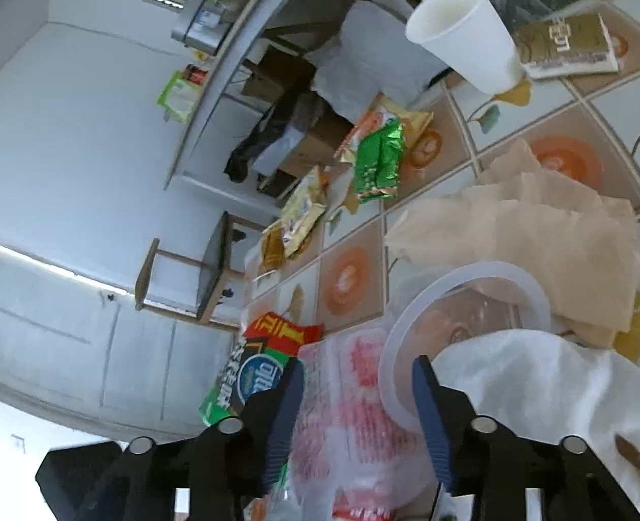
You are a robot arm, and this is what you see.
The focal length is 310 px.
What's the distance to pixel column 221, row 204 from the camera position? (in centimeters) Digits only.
182.4
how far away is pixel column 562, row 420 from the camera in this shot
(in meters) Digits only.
0.082
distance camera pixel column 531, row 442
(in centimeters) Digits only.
6.0
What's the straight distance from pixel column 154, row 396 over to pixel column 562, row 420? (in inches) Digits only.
80.8
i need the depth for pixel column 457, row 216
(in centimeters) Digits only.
14.8
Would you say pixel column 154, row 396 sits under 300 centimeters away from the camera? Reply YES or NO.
YES
